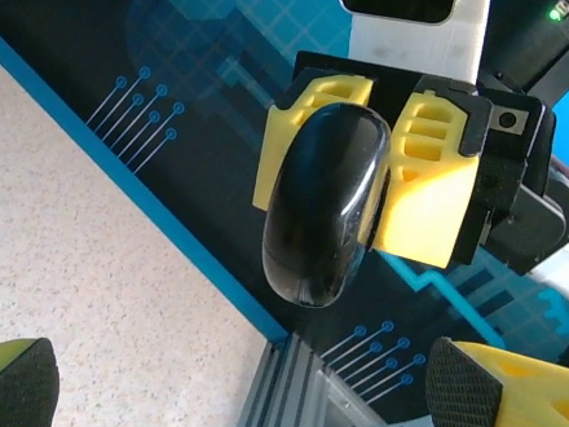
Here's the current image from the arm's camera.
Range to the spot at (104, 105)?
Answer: 0.760 metres
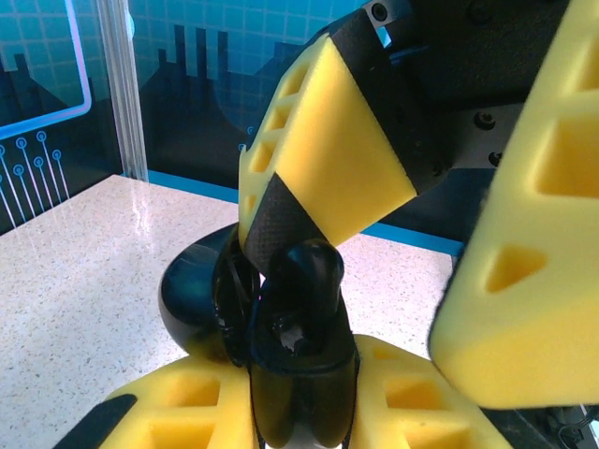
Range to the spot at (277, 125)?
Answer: 0.104 metres
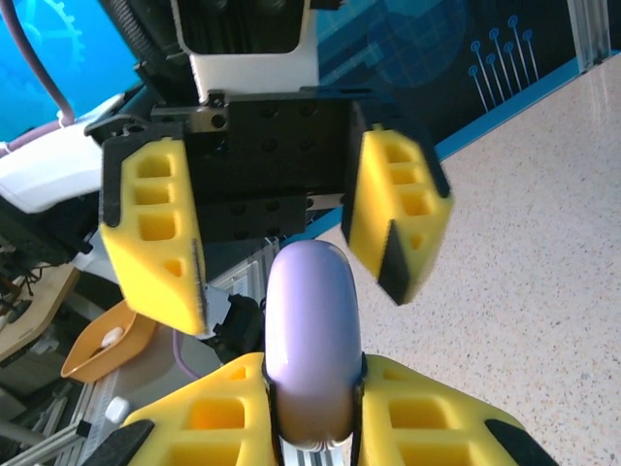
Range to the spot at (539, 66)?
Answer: 0.740 metres
